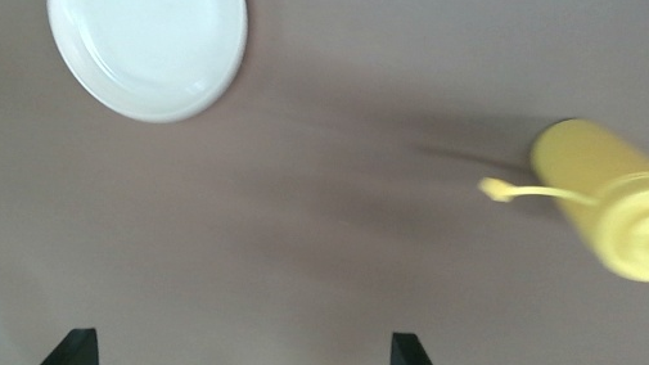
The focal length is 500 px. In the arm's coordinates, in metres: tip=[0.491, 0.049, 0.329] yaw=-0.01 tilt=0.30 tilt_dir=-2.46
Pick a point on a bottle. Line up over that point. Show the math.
Bottle: at (618, 204)
Going straight down, the gripper lands at: (347, 120)
Error right in the picture ≈ 0.175 m
Error up in the picture ≈ -0.007 m
Picture right, in the arm's axes = (cos(yaw), sin(yaw)) = (cos(-0.01), sin(-0.01)) = (1.000, -0.010)
Picture up, in the arm's axes = (-sin(yaw), cos(yaw)) = (0.010, 1.000)
Move = error right * picture right + error up * picture up = 0.175 * (1.000, -0.010) + (-0.007) * (0.010, 1.000) = (0.175, -0.009) m
Target = tip + move = (0.491, 0.049) + (0.175, -0.009) = (0.666, 0.040) m
Distance to move = sqrt(0.175^2 + (-0.009)^2) = 0.175 m
Lined up before moving (within 0.02 m)? 0.175 >= 0.02, so no
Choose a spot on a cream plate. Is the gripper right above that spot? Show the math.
Cream plate: at (149, 7)
Going straight down, the gripper lands at: (347, 120)
Error right in the picture ≈ -0.192 m
Error up in the picture ≈ 0.105 m
Picture right, in the arm's axes = (cos(yaw), sin(yaw)) = (cos(-0.01), sin(-0.01)) = (1.000, -0.010)
Picture up, in the arm's axes = (-sin(yaw), cos(yaw)) = (0.010, 1.000)
Move = error right * picture right + error up * picture up = -0.192 * (1.000, -0.010) + 0.105 * (0.010, 1.000) = (-0.191, 0.107) m
Target = tip + move = (0.491, 0.049) + (-0.191, 0.107) = (0.300, 0.156) m
Distance to move = sqrt((-0.191)^2 + 0.107^2) = 0.219 m
Lined up (within 0.02 m)? 0.219 >= 0.02, so no
